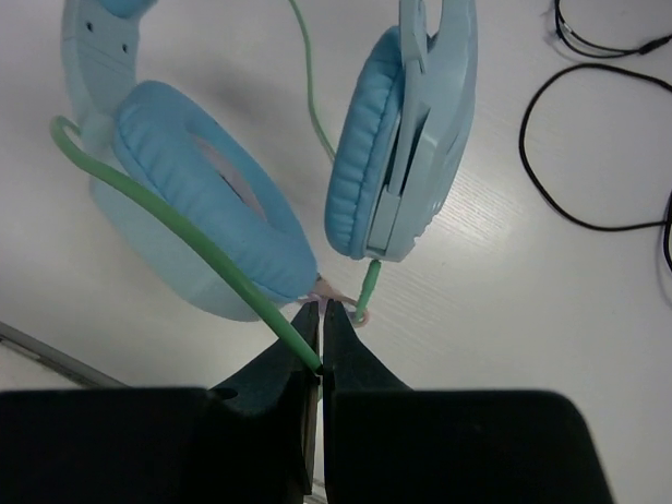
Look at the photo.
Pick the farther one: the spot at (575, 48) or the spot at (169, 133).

The spot at (575, 48) is further.

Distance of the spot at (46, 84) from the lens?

About 37.7 cm from the camera.

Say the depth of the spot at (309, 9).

That's 39.6 cm.

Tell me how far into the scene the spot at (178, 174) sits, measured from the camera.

I'd estimate 15.4 cm.

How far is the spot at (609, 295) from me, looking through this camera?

That's 42.6 cm.

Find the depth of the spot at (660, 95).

Roughly 42.7 cm from the viewpoint.

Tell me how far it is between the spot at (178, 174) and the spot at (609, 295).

Around 43.4 cm.

